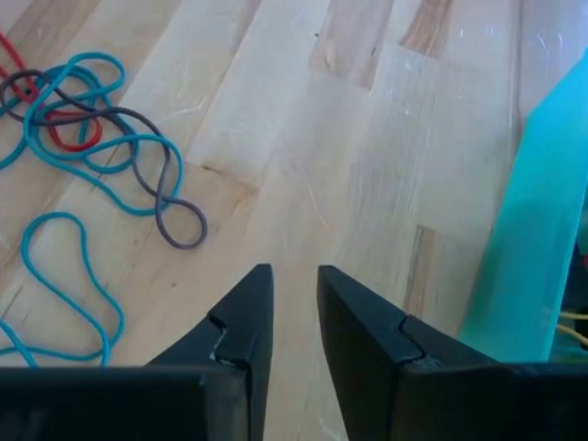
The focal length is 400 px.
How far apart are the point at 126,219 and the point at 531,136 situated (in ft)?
0.788

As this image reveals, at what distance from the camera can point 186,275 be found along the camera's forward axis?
185mm

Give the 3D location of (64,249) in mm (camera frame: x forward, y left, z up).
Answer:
(176, 106, -13)

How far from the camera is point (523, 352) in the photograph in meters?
0.148

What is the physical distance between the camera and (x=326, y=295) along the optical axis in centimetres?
9.7

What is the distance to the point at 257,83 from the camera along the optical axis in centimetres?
23.7

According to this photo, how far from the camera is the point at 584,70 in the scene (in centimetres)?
22.6

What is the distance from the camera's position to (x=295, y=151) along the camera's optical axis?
225 millimetres

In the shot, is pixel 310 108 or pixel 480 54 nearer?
pixel 310 108

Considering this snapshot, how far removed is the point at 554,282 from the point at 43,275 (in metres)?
0.208

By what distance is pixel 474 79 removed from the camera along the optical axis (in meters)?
0.279

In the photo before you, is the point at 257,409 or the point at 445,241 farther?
the point at 445,241

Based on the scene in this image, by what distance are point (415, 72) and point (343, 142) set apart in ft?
0.267

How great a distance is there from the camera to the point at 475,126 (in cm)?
26.2

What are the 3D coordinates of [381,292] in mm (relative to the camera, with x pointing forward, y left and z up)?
(205, -44, -36)

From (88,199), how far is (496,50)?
29.1cm

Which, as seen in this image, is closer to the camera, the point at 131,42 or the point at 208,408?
the point at 208,408

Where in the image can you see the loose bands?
(79, 123)
